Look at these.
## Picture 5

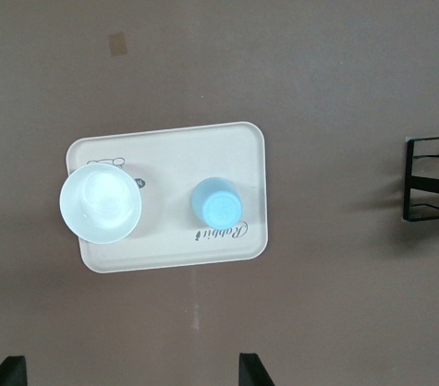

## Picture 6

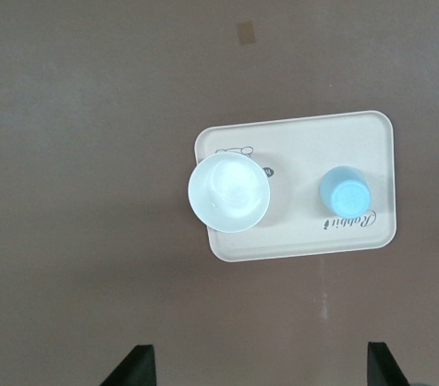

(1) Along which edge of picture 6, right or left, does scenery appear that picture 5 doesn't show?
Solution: left
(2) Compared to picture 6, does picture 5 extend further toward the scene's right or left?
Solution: right
